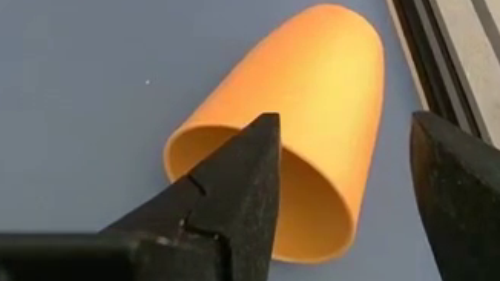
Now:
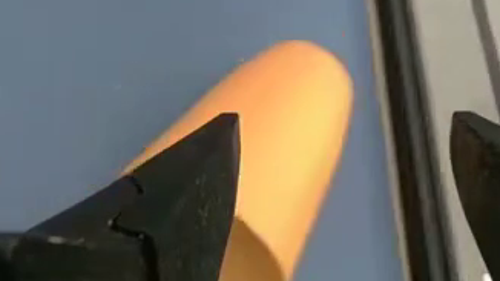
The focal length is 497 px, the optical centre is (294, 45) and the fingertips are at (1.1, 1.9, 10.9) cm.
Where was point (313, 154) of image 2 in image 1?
[357, 106]
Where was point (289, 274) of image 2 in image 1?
[355, 219]
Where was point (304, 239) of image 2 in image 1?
[364, 188]
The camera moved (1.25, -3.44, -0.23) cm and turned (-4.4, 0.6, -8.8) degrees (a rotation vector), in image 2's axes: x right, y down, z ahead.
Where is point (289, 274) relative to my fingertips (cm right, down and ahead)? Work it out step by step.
Same point in image 1: (355, 219)
Lens distortion: small
Without the rotation = (355, 219) rotated by (4.4, -0.6, 8.8) degrees = (325, 184)
Shift in y = 184 - 274 = -90 px
Pixels from centre = 184 - 45 = 139 px
Depth = (focal length * move down - pixels from centre * move ahead) / shift = (497 * (-3.44) - 139 * (-0.23)) / (-90) = (-1709.68 - (-31.97)) / (-90) = -1677.71 / (-90) = 18.6 cm
Right of the camera = (x - centre x) * depth / focal length = (289 - 294) * 18.6 / 497 = -0.2 cm
Down from the camera = (y - centre y) * depth / focal length = (274 - 45) * 18.6 / 497 = 8.6 cm
From the fingertips = (right, down, depth) - fingertips = (-0.2, 8.6, 18.6) - (1.1, 1.9, 10.9) = (-1.3, 6.7, 7.7) cm
If I closed now, would that point be between the fingertips? no
